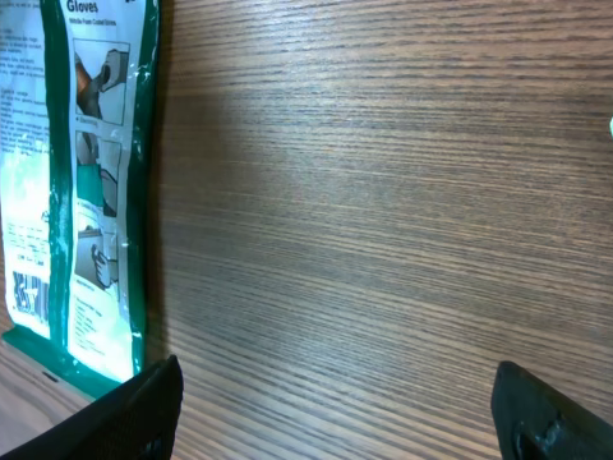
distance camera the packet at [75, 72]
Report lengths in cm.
21.9
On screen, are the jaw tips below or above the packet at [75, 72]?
below
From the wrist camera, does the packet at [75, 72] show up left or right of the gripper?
left
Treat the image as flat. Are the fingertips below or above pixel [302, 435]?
above
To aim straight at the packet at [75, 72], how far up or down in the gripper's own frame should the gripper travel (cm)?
up by 5.6
